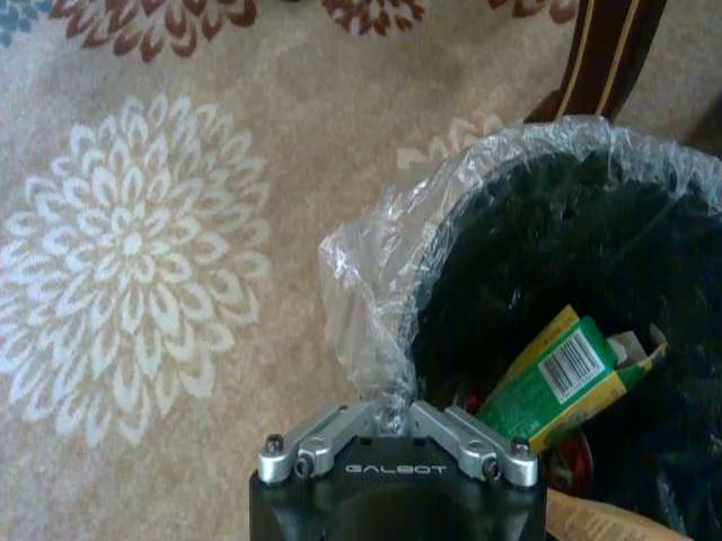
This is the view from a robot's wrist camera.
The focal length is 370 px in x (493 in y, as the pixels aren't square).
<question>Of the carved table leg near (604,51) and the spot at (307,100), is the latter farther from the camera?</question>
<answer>Yes</answer>
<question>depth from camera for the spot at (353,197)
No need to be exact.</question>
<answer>59 centimeters</answer>
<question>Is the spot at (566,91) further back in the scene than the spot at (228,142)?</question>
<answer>No</answer>
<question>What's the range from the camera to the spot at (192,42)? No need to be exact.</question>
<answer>71 centimeters</answer>
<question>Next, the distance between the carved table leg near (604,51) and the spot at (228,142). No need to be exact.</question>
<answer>57 centimeters</answer>
